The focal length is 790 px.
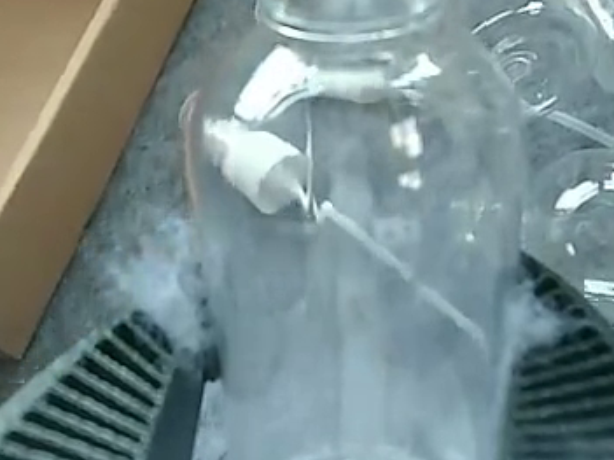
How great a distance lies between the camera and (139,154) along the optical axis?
250 millimetres

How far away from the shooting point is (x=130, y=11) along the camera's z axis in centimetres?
23.5

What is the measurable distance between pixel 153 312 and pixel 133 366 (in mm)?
11

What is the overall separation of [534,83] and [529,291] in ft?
0.436

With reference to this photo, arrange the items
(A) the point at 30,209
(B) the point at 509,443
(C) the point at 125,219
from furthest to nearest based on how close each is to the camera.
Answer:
(C) the point at 125,219 > (A) the point at 30,209 > (B) the point at 509,443

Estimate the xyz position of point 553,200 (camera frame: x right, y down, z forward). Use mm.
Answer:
(65, -8, 214)

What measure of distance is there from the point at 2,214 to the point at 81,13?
116 millimetres

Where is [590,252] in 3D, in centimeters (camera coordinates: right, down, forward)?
(7.1, 0.5, 20.6)

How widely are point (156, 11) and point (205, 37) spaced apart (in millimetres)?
23

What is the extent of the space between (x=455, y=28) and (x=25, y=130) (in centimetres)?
14.7

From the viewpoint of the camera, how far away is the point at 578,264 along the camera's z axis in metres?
0.205

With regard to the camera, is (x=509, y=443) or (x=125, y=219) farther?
(x=125, y=219)

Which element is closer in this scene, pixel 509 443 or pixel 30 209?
pixel 509 443

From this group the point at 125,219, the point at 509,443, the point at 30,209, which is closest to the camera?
the point at 509,443

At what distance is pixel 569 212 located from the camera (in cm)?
21.2

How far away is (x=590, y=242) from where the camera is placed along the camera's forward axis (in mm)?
207

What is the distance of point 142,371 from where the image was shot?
0.108m

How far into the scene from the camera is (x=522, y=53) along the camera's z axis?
0.784 ft

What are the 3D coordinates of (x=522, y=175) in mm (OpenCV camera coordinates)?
(59, -15, 218)

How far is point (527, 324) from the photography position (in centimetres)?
11.1

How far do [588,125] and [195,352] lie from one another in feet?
0.489

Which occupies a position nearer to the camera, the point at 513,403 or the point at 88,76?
the point at 513,403

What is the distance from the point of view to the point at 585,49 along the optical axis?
0.771ft
